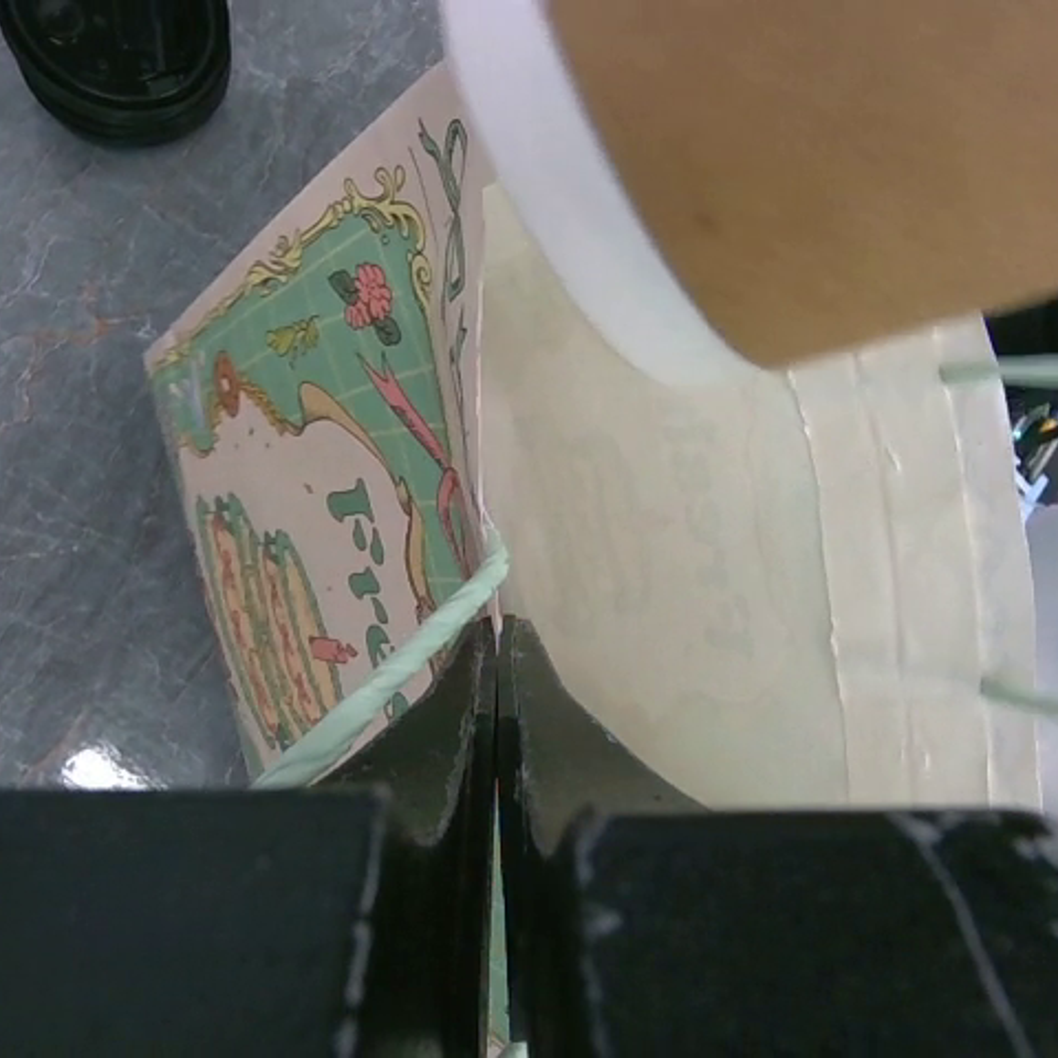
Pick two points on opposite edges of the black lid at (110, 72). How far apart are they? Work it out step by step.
True size ≈ 8.1 cm
Endpoints: (23, 72), (228, 72)
Size in the image = 228 - 23 = 205 px
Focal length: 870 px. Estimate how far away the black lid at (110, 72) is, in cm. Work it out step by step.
Depth = focal length * true size / size in the image = 870 * 8.1 / 205 = 34.4 cm
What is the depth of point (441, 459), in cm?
15.0
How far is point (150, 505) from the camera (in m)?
0.385
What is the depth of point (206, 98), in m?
0.376
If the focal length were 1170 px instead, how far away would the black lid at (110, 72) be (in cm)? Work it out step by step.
Depth = focal length * true size / size in the image = 1170 * 8.1 / 205 = 46.2 cm
